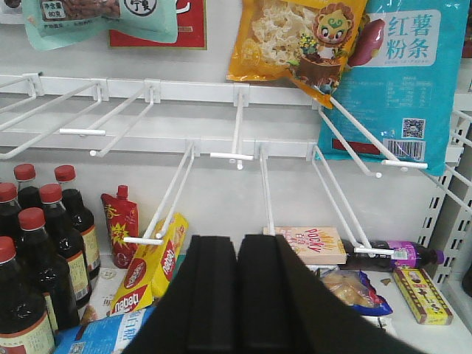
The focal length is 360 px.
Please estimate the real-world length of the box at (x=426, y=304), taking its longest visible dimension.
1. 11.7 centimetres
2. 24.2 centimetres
1
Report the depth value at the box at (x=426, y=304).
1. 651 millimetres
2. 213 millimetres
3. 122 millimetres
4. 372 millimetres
1
